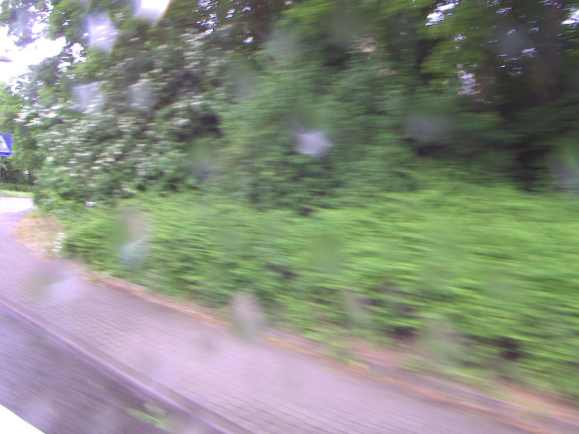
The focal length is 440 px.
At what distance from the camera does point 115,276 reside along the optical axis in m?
7.39

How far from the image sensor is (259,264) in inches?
202

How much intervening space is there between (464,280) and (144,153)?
6.56 m

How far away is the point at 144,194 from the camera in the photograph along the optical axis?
872cm

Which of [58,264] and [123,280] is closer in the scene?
[123,280]

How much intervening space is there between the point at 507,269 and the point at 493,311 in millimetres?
368

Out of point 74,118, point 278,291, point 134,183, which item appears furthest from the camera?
point 74,118

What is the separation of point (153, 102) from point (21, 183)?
70.3m

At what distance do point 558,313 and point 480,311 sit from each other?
563 millimetres

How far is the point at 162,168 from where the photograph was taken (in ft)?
26.5

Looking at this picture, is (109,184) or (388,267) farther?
(109,184)

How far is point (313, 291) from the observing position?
5035 millimetres

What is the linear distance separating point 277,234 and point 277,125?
2.02 m

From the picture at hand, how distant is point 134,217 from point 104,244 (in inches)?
32.5

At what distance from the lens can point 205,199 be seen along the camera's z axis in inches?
291

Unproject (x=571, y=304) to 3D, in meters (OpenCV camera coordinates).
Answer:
(2.24, 0.67, 3.60)

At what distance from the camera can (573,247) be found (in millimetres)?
4051

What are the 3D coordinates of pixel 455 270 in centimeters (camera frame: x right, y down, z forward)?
(146, 46, 396)

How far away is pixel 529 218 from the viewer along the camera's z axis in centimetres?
493

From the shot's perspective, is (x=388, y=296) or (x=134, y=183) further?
(x=134, y=183)

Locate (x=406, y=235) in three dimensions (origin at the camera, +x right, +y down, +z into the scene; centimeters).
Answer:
(127, 19, 485)

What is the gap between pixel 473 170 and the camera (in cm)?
650

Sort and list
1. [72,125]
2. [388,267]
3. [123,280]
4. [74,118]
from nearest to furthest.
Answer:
[388,267]
[123,280]
[72,125]
[74,118]
